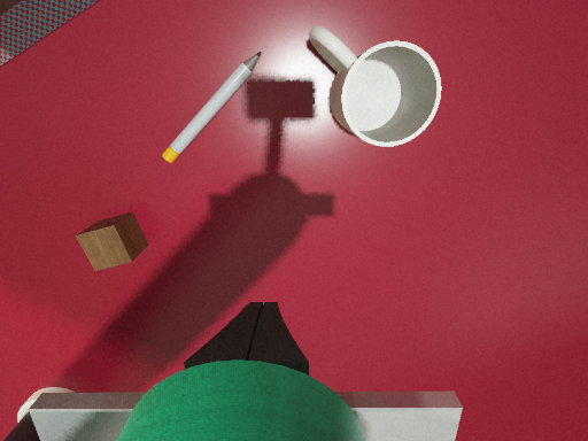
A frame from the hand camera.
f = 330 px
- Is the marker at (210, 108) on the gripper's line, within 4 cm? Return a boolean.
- false
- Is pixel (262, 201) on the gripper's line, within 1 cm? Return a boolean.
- false
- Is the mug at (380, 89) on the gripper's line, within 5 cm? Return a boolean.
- false
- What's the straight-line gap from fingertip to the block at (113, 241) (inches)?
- Distance is 9.2 in.
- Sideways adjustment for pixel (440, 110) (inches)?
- From here, 5.8 in to the right.
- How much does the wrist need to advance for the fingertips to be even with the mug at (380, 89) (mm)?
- I'd say 201 mm.
